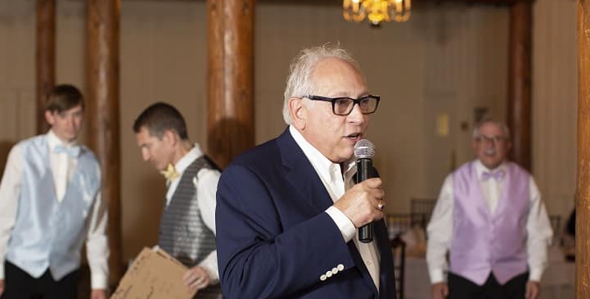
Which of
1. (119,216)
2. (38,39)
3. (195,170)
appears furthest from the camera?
(38,39)

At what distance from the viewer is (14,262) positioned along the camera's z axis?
432 cm

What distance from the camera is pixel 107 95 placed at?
8082 mm

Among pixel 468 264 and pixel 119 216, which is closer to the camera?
pixel 468 264

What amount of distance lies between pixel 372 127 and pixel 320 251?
10.8 m

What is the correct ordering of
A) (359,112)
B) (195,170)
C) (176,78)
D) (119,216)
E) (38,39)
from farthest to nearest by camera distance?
(176,78) > (38,39) > (119,216) > (195,170) > (359,112)

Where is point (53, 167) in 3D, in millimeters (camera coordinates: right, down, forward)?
(-1134, 85, 4430)

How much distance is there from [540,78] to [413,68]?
6.20 feet

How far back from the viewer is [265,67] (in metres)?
12.7

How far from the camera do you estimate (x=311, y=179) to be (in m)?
2.55

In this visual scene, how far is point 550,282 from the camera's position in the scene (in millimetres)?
6369

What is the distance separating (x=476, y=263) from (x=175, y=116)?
6.38ft

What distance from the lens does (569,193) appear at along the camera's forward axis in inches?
480

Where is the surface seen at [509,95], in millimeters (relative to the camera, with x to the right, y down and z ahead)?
(2678, -678, 11722)

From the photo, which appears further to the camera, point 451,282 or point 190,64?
point 190,64

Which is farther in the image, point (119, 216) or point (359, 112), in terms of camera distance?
point (119, 216)

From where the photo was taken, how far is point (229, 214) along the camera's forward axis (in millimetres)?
2466

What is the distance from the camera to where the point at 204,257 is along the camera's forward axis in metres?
3.89

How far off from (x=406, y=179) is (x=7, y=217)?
9.44 metres

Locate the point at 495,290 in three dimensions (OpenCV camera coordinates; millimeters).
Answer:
(1071, 752, 5023)

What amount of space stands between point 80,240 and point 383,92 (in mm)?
9051

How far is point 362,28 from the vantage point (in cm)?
1313

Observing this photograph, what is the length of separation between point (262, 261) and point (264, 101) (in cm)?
1046
